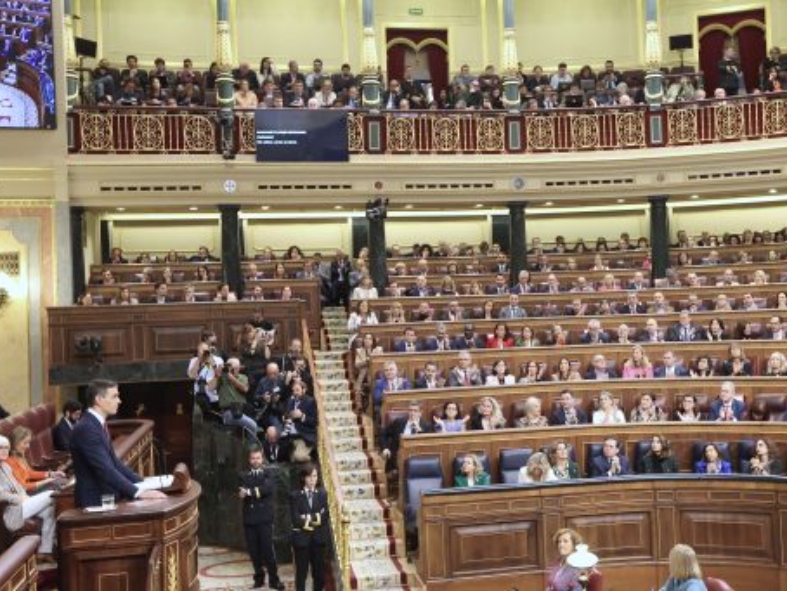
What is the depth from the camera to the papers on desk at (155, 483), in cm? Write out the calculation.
Edges: (136, 485), (173, 481)
Actual size parallel to the image plane ~ 18.5 cm
Size in the image = sqrt((173 - 136)**2 + (485 - 481)**2) = 37 px
Focal length ~ 1090 px
Distance = focal length * actual size / size in the image = 1090 * 18.5 / 37 = 545.0 cm
